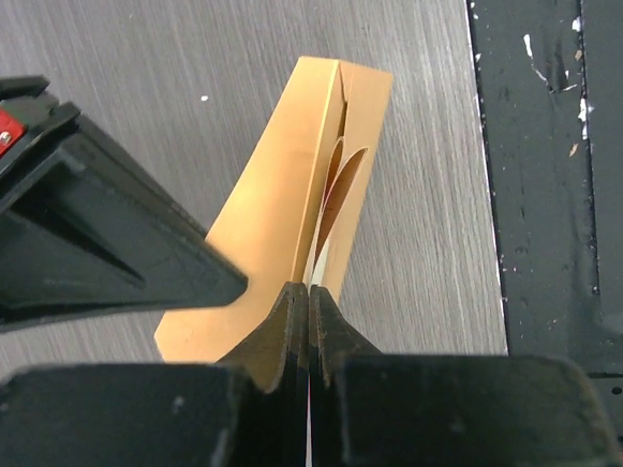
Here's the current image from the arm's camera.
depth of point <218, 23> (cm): 30.0
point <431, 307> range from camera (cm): 31.4
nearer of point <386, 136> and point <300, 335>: point <300, 335>
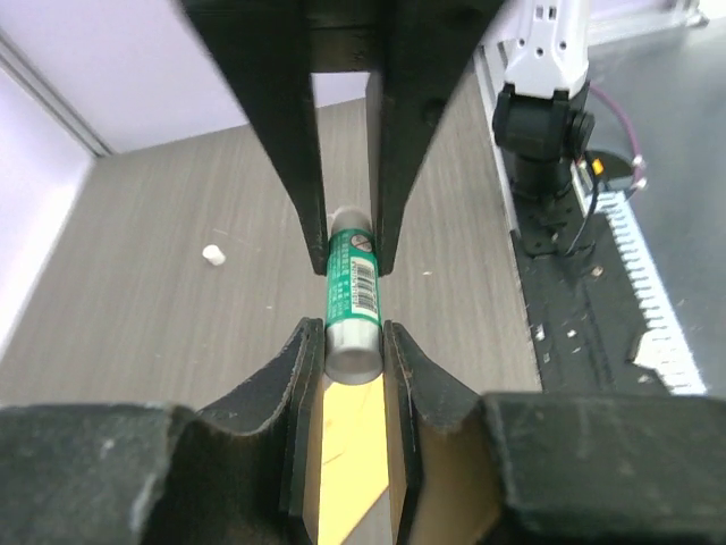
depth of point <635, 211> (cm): 47.7
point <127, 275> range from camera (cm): 64.1
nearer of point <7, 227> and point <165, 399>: point <165, 399>
